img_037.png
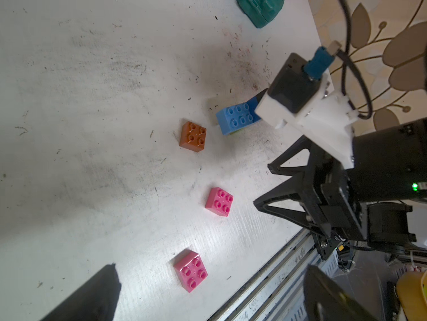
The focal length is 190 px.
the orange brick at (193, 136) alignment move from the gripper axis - Left by 2.4 cm, then up by 0.6 cm.
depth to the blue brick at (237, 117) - 26.4 cm.
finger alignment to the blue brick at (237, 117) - Right by 3.7 cm, then up by 2.9 cm.
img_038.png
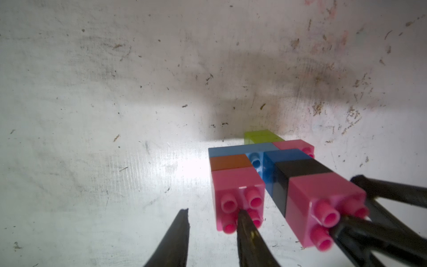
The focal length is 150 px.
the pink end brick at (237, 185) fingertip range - 2.7 cm.
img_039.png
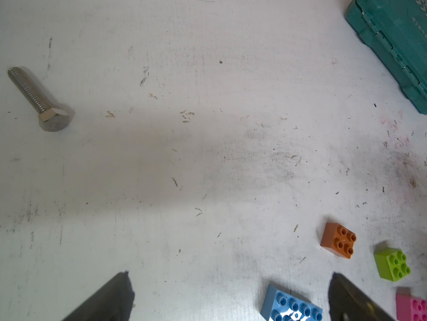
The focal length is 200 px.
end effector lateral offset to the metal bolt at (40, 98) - Left by 18.2 cm.
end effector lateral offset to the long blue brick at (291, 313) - Right by 6.9 cm.
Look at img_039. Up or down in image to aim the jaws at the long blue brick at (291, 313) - Down.
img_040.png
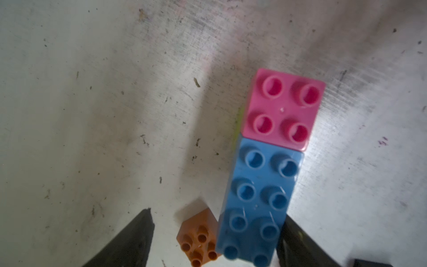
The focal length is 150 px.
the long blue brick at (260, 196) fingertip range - 3.7 cm.
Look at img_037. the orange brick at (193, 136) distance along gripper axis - 19.2 cm.
